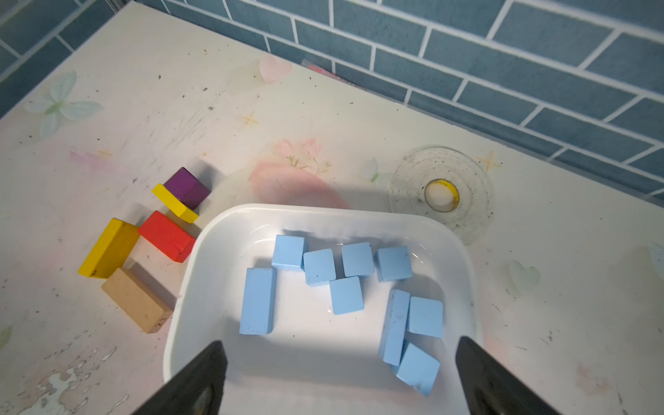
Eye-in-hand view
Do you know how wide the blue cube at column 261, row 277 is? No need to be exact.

3 cm

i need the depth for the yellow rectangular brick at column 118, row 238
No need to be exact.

25 cm

